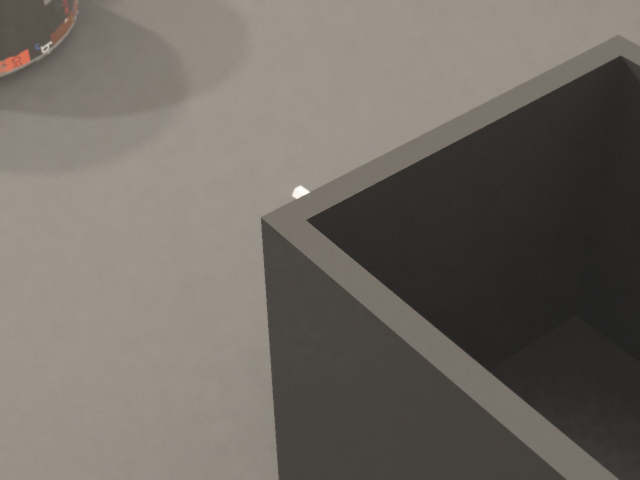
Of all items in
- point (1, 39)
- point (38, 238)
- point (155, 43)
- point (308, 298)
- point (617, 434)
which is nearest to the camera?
point (308, 298)

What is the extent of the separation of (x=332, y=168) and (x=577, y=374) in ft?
0.337

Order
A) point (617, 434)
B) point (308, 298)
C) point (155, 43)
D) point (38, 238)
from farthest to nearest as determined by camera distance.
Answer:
point (155, 43) > point (38, 238) > point (617, 434) > point (308, 298)

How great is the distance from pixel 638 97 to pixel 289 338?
9.1cm

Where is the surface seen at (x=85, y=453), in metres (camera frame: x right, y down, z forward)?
(-0.054, 0.049, 0.276)

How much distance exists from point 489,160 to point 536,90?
1.7cm

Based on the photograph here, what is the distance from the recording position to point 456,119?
0.235 meters

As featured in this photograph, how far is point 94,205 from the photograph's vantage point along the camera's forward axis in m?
0.342

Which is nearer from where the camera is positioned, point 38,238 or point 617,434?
point 617,434

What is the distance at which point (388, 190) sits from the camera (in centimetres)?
22.4

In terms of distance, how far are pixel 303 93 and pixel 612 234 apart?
5.33 inches

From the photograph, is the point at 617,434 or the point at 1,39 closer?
the point at 617,434

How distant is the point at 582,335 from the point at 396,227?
8.6 centimetres

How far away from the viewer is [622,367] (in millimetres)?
288

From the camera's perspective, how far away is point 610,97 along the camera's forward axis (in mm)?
257

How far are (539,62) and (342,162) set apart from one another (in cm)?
8.3

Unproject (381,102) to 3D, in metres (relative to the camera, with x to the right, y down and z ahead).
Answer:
(0.019, -0.043, 0.377)

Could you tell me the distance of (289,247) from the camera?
0.210 metres

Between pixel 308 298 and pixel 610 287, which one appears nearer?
pixel 308 298

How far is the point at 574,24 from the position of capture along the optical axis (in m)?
0.409

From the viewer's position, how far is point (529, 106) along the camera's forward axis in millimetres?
239

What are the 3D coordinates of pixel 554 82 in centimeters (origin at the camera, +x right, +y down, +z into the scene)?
(4.8, -3.2, 24.3)

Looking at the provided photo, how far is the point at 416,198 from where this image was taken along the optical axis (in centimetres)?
23.1
